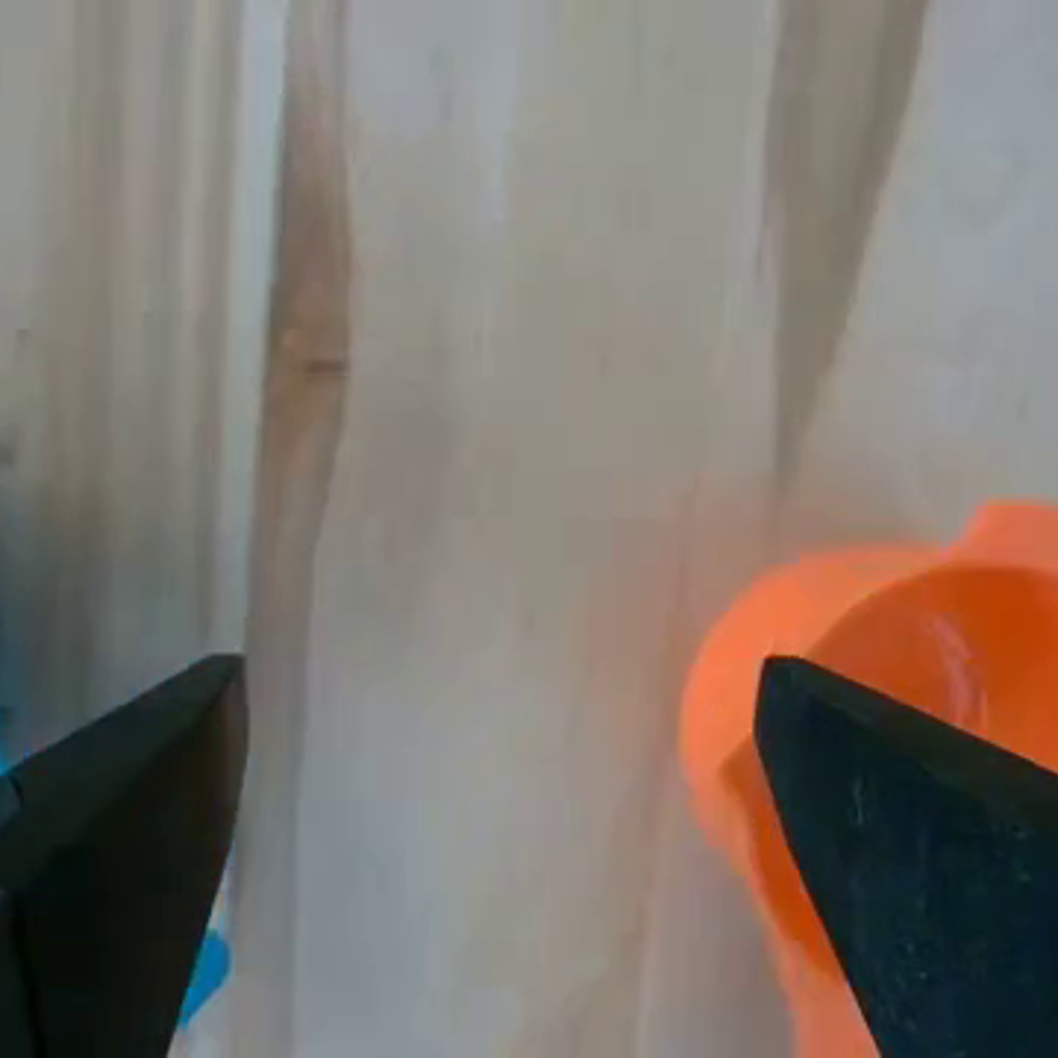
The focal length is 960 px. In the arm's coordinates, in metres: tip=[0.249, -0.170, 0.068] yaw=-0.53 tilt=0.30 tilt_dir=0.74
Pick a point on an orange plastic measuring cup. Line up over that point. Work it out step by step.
Orange plastic measuring cup: pixel (988, 630)
Spot straight below the gripper: (444, 604)
Error right in the picture ≈ 0.101 m
Error up in the picture ≈ -0.004 m
Picture right, in the arm's axes = (cos(yaw), sin(yaw)) = (cos(-0.53), sin(-0.53)) = (0.863, -0.506)
Picture up, in the arm's axes = (-sin(yaw), cos(yaw)) = (0.506, 0.863)
Move = error right · picture right + error up · picture up = 0.101 · (0.863, -0.506) + (-0.004) · (0.506, 0.863) = (0.085, -0.055) m
Target = tip + move = (0.249, -0.170) + (0.085, -0.055) = (0.334, -0.225) m
Distance to move = √(0.085² + (-0.055)²) = 0.101 m
Already lined up (within 0.02 m)? 0.101 ≥ 0.02, so no
